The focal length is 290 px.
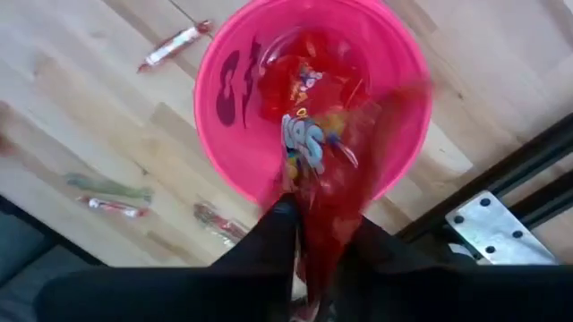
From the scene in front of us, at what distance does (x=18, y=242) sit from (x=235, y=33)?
463mm

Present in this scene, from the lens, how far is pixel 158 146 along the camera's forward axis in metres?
0.335

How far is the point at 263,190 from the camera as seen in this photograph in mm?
217

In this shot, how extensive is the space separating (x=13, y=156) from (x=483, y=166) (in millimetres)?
554

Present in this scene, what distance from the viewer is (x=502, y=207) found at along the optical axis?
286 mm

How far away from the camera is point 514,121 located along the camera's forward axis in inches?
10.83

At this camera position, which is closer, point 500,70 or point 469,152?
point 500,70

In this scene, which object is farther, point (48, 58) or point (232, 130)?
point (48, 58)

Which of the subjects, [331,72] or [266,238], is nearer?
[266,238]

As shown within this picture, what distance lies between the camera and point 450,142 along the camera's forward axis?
0.292 metres

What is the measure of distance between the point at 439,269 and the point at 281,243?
3.6cm

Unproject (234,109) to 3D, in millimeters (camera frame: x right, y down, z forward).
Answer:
(-40, -39, 231)

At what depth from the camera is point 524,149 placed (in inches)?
11.07

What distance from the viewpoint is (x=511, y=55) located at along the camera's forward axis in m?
0.252

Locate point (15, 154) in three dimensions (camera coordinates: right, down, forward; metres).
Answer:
(-0.340, -0.006, 0.364)

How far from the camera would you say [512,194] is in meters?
0.294

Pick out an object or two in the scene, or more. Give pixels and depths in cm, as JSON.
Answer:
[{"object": "open pink bucket", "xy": [228, 165], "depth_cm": 20.8}]

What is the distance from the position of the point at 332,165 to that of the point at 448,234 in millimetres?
289
